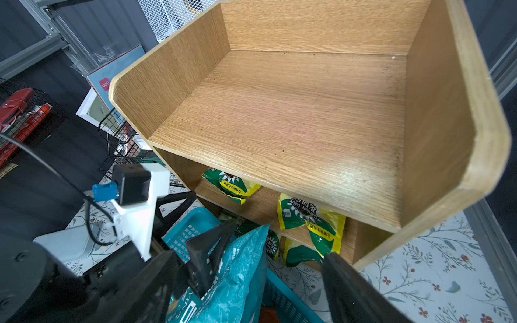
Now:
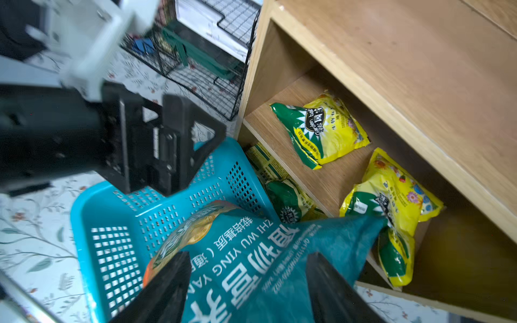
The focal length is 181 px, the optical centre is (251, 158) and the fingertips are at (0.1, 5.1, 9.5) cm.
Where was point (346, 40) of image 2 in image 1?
[187, 136]
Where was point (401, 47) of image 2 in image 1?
[224, 118]
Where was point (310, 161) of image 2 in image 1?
[236, 199]
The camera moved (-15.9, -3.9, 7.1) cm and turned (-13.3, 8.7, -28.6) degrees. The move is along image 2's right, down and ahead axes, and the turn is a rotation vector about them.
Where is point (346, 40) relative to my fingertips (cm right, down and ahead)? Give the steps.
Same point in image 1: (187, 136)
Lens distortion: small
Corrected for the turn = (187, 136) rotated by (13.3, -8.7, 28.6) degrees = (181, 50)
Disparity in x = 181 - 346 = -165 px
Pixels from centre = 181 - 251 = -70 px
Depth = (focal length × move right - pixels from centre × move ahead) / disparity = (181 × (-15.9) - (-70) × 7.1) / (-165) = (-2877.9 - (-497)) / (-165) = -2380.9 / (-165) = 14.4 cm
Right of the camera ≈ 7.6 cm
Down from the camera ≈ -8.8 cm
Offset = (right, down, depth) - fingertips = (7.6, -8.8, 14.4) - (0.1, 5.1, 9.5) = (7.5, -13.9, 4.9) cm
Between the fingers? no
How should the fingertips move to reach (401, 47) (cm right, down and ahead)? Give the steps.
Same point in image 1: (224, 118)
Lens distortion: small
Corrected for the turn = (224, 118) rotated by (13.3, -8.7, 28.6) degrees = (229, 54)
Disparity in x = 229 - 401 = -172 px
Pixels from centre = 229 - 251 = -22 px
Depth = (focal length × move right - pixels from centre × move ahead) / disparity = (181 × (-15.9) - (-22) × 7.1) / (-172) = (-2877.9 - (-156.2)) / (-172) = -2721.7 / (-172) = 15.8 cm
Right of the camera ≈ 13.2 cm
Down from the camera ≈ -9.1 cm
Offset = (right, down, depth) - fingertips = (13.2, -9.1, 15.8) - (0.1, 5.1, 9.5) = (13.1, -14.2, 6.3) cm
Between the fingers? no
